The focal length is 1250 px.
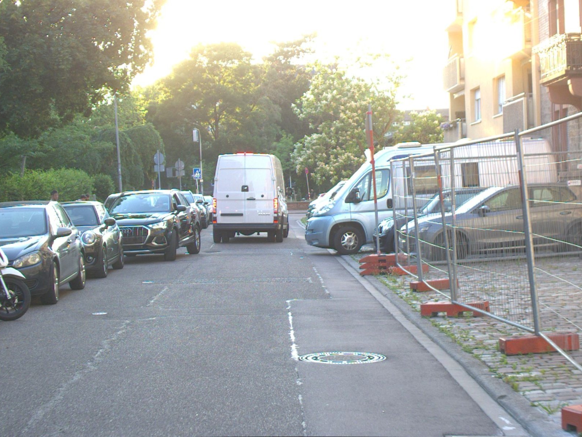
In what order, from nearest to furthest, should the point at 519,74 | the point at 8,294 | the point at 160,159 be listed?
the point at 8,294
the point at 519,74
the point at 160,159

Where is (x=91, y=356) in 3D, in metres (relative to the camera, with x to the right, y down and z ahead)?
(-1.91, 1.32, 11.99)

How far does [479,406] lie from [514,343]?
2.11 meters

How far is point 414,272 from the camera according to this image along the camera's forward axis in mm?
21505

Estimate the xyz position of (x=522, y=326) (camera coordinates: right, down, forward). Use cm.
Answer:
(253, 117, 1363)

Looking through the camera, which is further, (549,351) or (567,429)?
(549,351)

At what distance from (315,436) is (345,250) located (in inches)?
833

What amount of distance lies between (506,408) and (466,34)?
162ft

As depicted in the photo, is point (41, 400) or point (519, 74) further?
point (519, 74)

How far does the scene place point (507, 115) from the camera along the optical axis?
152 ft

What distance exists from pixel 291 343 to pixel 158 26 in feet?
88.9

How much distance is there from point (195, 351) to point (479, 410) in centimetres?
392

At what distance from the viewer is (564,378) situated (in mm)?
9945

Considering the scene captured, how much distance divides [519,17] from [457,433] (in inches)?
1314

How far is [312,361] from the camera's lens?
1150 centimetres

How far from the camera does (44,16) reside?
116 feet

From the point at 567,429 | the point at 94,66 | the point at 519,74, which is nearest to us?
the point at 567,429

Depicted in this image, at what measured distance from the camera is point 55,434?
819 centimetres

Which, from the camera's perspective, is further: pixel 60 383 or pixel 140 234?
pixel 140 234

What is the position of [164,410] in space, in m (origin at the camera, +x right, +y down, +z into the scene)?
(-0.90, 1.36, 8.88)

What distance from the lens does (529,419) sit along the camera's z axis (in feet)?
27.7

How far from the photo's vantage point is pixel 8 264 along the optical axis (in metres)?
15.6

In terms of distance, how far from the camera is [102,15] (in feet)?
122
